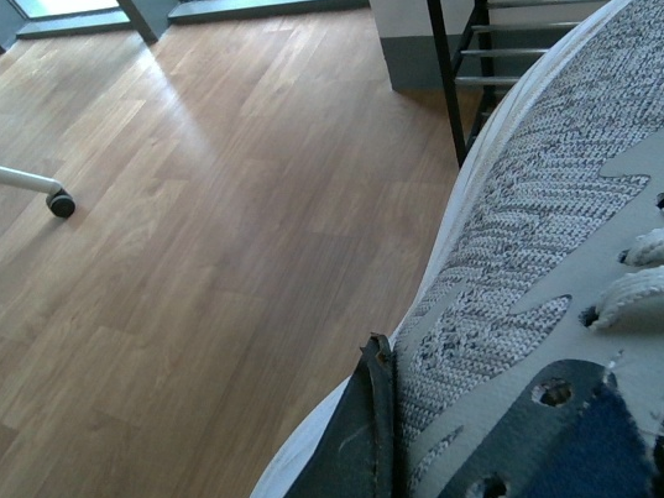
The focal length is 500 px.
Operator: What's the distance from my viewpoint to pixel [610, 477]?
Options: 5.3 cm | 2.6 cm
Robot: 5.3 cm
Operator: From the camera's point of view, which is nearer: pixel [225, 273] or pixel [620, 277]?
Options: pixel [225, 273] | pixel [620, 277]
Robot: pixel [620, 277]
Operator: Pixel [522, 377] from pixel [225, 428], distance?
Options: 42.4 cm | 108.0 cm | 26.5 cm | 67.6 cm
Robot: 67.6 cm
